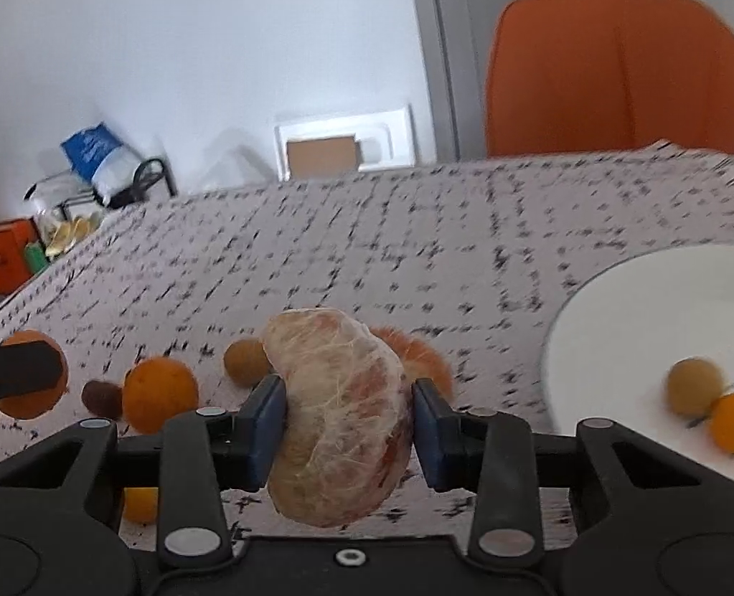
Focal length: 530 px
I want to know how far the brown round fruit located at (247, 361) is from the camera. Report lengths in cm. 27.9 centimetres
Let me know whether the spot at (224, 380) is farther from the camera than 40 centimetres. no
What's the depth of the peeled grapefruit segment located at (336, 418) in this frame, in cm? 11.7 centimetres
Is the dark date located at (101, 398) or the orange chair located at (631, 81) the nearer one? the dark date
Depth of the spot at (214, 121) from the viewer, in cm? 179.1 centimetres
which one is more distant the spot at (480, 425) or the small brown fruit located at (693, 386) the small brown fruit located at (693, 386)
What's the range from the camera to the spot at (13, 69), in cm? 174.4 centimetres
